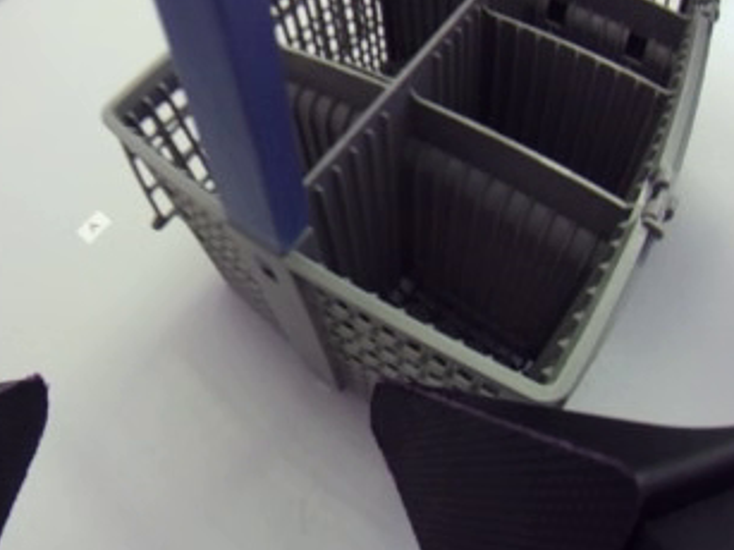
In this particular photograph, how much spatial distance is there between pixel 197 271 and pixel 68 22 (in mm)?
307

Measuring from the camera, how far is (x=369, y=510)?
0.200 metres

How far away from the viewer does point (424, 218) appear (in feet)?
0.628

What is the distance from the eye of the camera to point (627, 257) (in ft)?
0.400

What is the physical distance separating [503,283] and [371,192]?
0.192 ft

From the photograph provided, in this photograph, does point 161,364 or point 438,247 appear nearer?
point 438,247

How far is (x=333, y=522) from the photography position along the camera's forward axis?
0.198 m

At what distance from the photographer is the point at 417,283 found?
0.228 meters

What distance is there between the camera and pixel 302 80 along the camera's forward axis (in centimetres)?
18.8

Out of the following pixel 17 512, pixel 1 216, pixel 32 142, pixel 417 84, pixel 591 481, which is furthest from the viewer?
pixel 32 142

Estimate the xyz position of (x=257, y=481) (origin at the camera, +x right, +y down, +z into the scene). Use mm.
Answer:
(-41, 85, 207)

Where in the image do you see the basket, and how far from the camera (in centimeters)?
[472, 178], 16.6 centimeters

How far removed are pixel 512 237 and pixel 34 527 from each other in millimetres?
234

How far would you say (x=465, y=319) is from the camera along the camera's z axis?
8.71 inches

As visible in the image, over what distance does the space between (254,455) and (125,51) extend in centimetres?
30.7

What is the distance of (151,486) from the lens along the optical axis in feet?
0.678

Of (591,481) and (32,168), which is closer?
(591,481)

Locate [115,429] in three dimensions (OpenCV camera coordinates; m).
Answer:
(-0.110, 0.072, 0.219)
